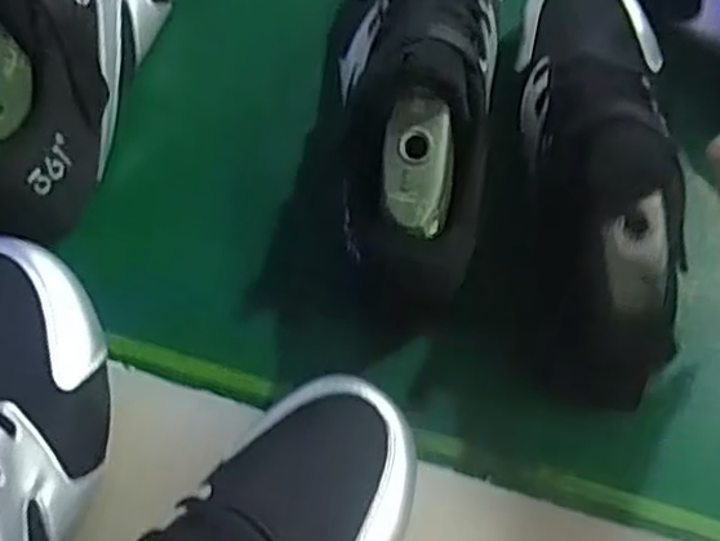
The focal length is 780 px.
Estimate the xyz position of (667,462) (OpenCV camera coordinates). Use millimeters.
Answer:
(170, 106, 406)

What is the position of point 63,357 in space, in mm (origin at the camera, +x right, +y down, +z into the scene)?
(-136, 44, 374)

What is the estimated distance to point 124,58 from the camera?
0.500 metres

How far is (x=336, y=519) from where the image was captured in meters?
0.322

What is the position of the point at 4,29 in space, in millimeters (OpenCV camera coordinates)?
(-174, -114, 433)

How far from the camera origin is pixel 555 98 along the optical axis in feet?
1.371

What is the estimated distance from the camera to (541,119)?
0.422m

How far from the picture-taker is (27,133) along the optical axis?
443mm

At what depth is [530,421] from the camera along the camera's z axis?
1.394 ft

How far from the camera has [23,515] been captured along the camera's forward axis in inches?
13.35

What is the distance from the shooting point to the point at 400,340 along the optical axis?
44.1 cm

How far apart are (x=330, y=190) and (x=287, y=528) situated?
7.98 inches

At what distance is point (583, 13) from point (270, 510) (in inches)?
13.25

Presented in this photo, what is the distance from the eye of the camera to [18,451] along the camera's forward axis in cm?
34.5
